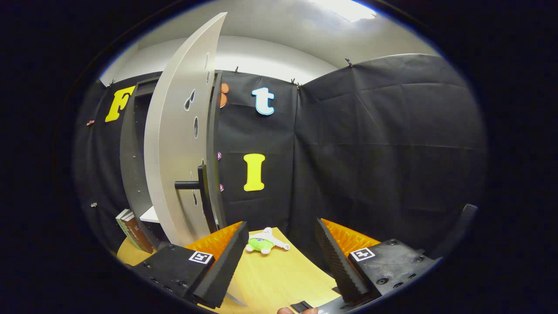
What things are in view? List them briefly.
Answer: Gripper jaws, a plush toy, a table, books, an open cabinet door, letters, black curtains
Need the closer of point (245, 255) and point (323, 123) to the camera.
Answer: point (245, 255)
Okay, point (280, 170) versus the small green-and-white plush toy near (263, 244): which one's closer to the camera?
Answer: small green-and-white plush toy near (263, 244)
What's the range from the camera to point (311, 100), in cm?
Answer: 107.4
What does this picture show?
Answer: A wide-angle view from a gripper over a wooden table with a soft toy, beside an open cabinet and black curtains decorated with letters.
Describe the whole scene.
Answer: Two black and orange gripper jaws reach over a light wooden table with a small green and white soft toy on it. On the left, a pale cabinet door stands open near some books. Black fabric covers the walls behind, with colourful letters hanging on it.
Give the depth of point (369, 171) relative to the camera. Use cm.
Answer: 71.4
